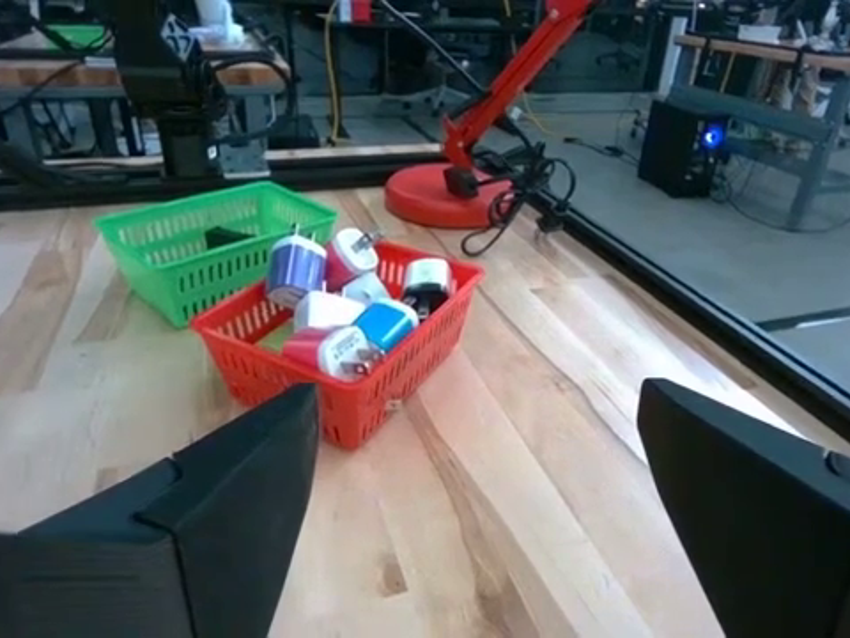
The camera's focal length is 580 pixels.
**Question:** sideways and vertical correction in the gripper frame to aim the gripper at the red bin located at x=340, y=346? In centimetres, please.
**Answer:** Shift 6.0 centimetres to the left and 5.6 centimetres down.

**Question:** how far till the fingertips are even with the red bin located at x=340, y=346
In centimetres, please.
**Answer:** 16.3 centimetres forward.

